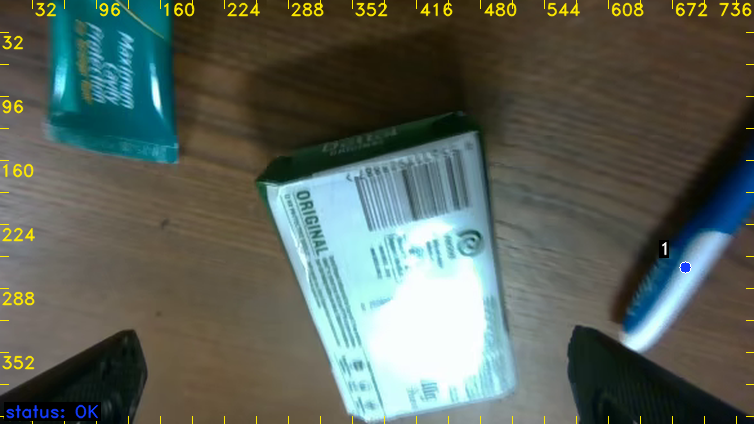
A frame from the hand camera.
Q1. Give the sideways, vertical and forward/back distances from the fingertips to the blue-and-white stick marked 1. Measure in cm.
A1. Right: 10.2 cm; up: 0.1 cm; forward: 3.4 cm.

